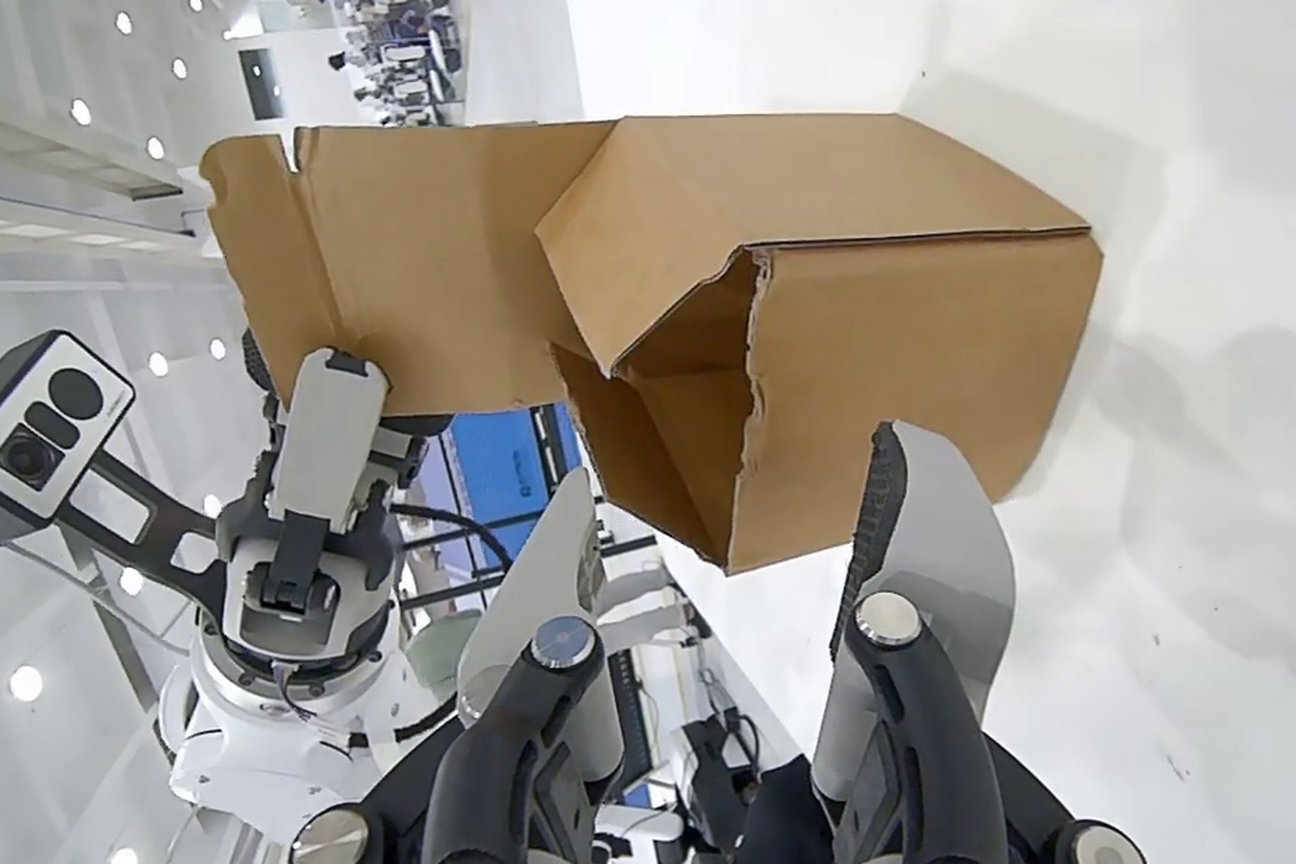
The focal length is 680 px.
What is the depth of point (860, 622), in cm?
8.6
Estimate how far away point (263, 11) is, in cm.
400.5
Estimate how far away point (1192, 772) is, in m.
0.152
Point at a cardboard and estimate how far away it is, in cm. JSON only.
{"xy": [811, 333], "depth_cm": 12.6}
